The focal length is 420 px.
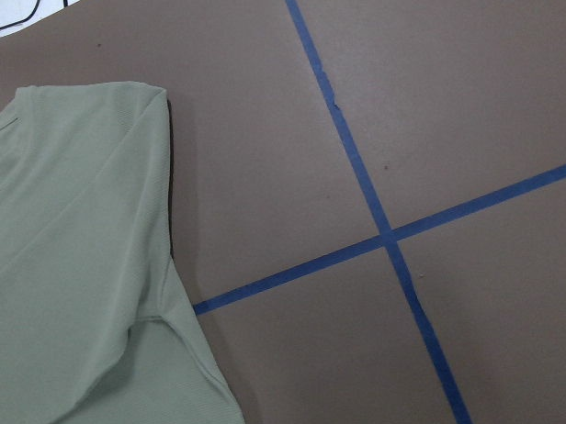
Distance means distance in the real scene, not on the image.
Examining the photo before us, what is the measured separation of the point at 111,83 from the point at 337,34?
0.246m

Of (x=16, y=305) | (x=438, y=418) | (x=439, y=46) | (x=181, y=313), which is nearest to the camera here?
(x=438, y=418)

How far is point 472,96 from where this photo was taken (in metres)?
0.363

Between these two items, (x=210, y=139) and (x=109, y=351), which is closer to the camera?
(x=109, y=351)

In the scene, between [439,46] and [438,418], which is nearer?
[438,418]

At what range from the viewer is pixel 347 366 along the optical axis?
327 mm

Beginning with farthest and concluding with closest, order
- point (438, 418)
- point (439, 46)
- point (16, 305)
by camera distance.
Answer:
point (16, 305) → point (439, 46) → point (438, 418)

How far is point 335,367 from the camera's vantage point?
329 millimetres

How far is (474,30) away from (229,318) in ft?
1.090

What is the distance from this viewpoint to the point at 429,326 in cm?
32.1

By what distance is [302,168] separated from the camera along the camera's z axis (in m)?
0.381

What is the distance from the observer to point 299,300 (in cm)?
34.9

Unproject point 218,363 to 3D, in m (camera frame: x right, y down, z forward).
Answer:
(-0.053, 0.125, 0.349)

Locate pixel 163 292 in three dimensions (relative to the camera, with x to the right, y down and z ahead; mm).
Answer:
(-103, 69, 365)

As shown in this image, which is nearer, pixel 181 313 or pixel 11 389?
pixel 181 313

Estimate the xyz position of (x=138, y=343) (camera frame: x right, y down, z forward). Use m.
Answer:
(-0.125, 0.114, 0.365)

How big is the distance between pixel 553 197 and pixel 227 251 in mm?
265

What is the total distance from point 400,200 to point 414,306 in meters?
0.086

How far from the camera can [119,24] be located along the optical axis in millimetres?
483

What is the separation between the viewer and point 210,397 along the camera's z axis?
34.1 cm

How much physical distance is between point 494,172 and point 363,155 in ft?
0.346

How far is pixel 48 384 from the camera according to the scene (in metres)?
0.376

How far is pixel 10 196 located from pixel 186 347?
0.862ft
